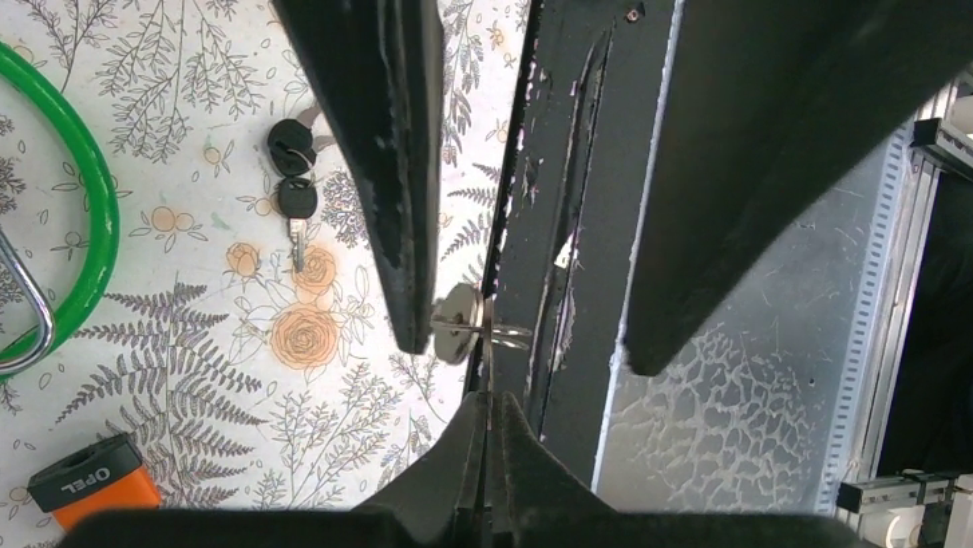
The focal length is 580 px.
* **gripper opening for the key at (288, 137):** 23 millimetres
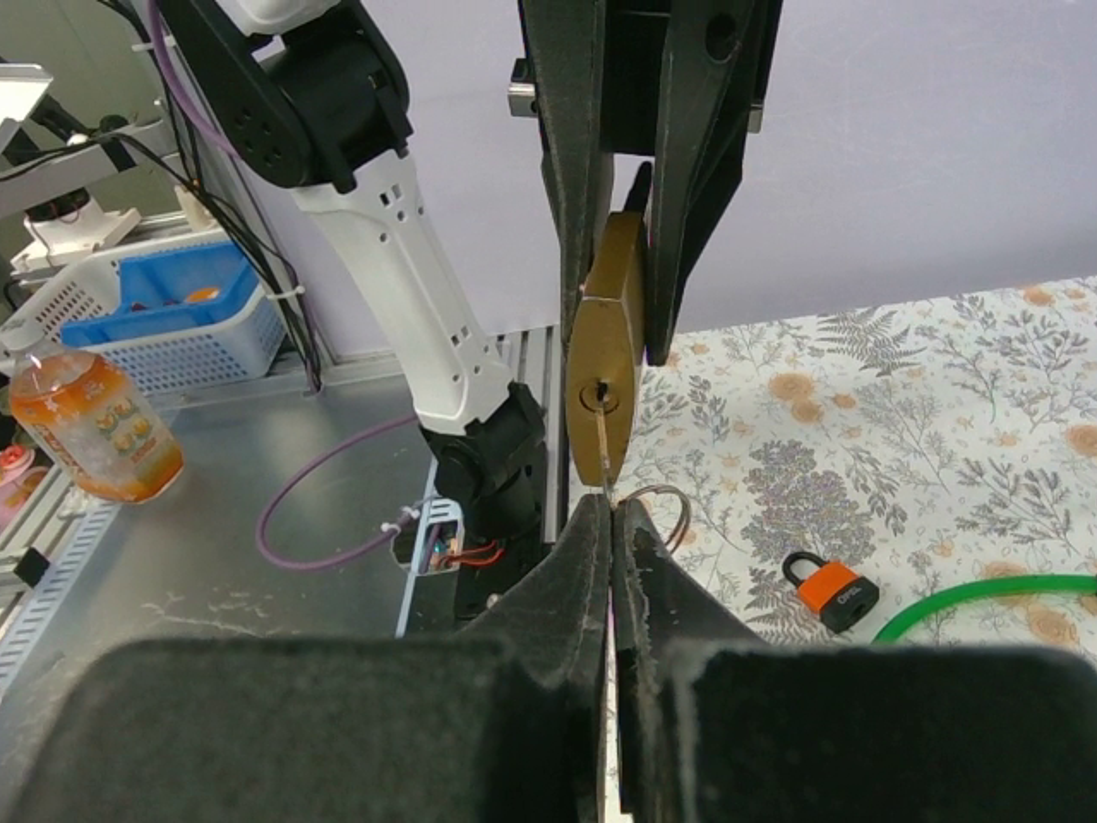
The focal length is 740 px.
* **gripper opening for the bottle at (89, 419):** 100 millimetres
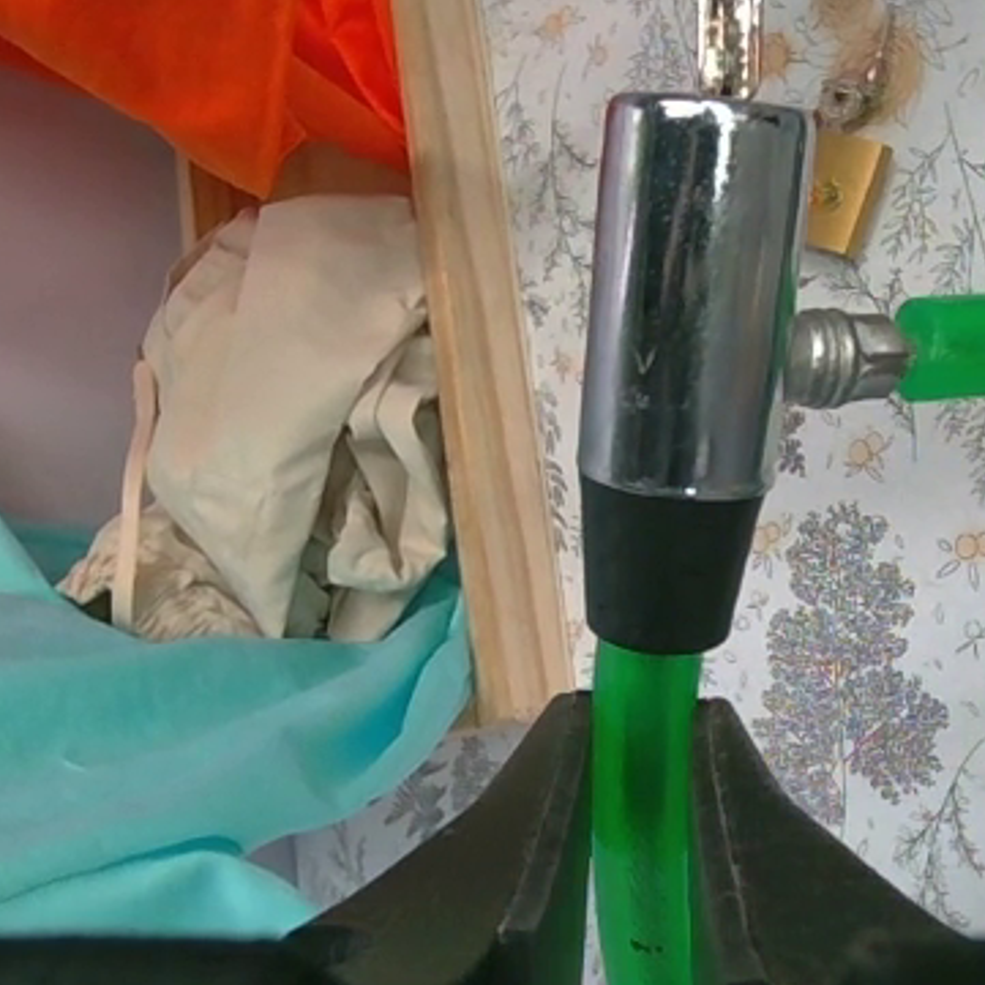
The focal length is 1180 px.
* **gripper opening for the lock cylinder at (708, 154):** 20 millimetres
